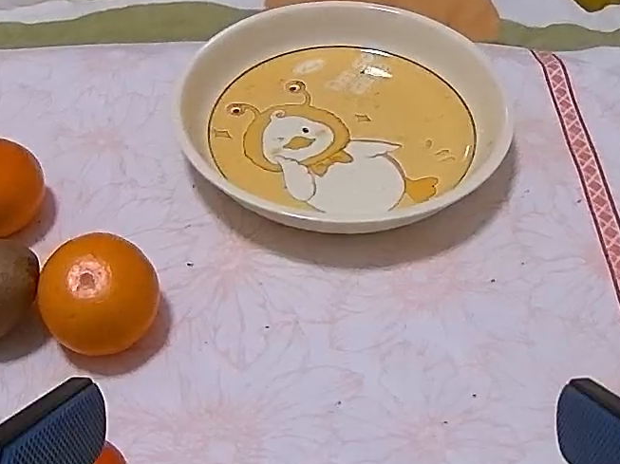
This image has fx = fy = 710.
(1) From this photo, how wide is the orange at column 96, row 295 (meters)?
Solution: 0.06m wide.
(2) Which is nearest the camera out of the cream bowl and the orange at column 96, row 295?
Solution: That's the orange.
